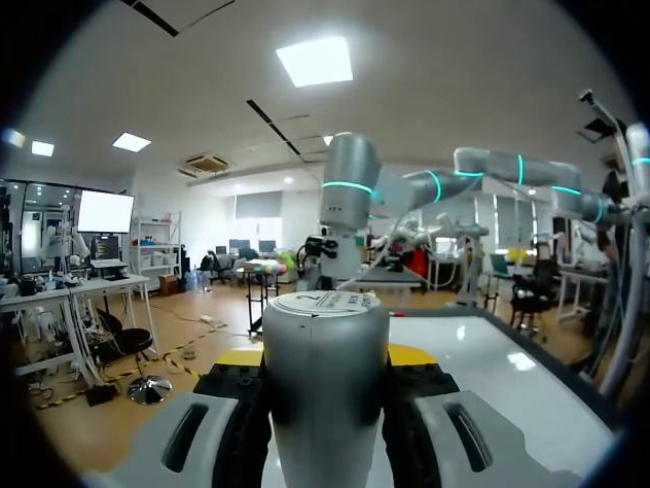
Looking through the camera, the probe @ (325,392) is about 2.6 in away.
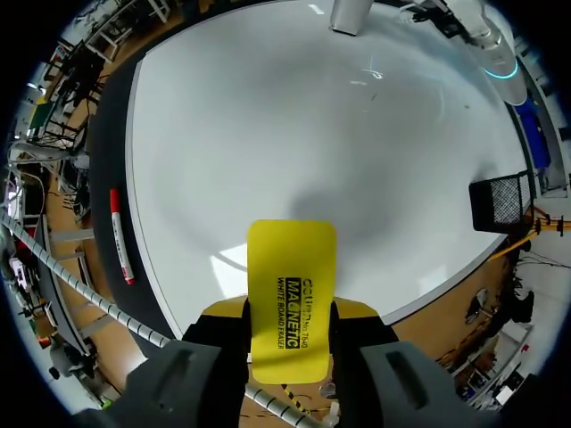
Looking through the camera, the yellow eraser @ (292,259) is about 3.7 in away.
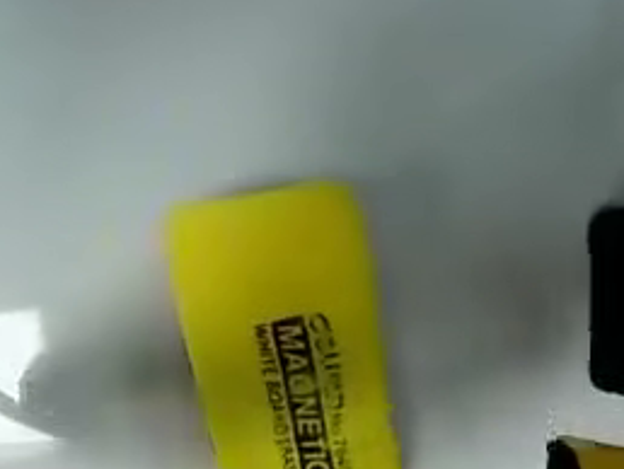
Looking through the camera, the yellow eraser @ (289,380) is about 4.9 in away.
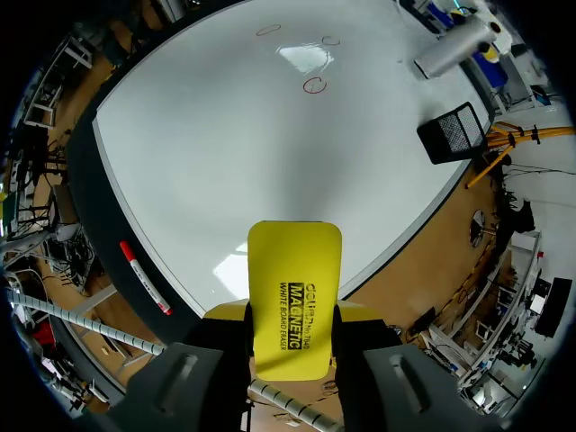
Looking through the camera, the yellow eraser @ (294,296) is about 3.5 in away.
